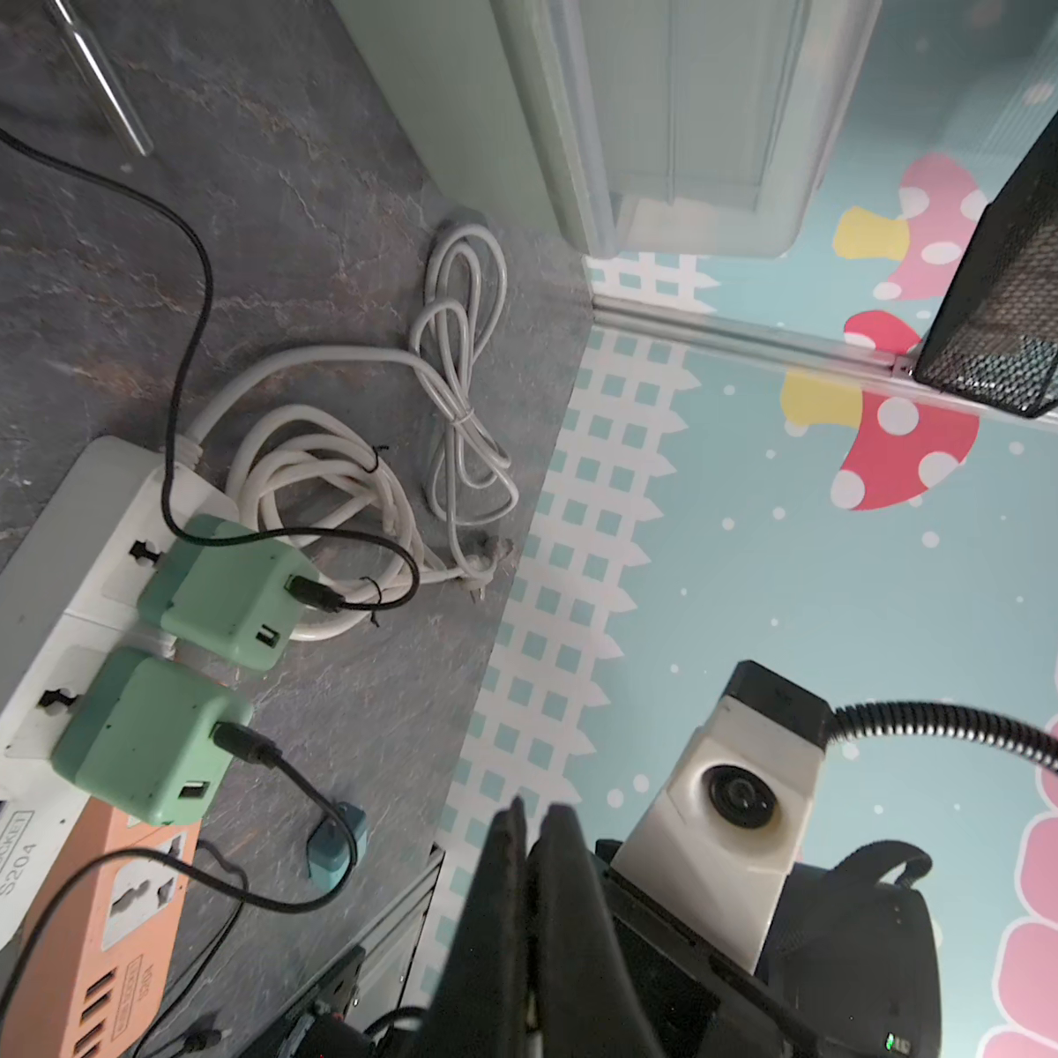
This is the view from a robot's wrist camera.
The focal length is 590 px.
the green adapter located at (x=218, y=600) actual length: 5.2 centimeters
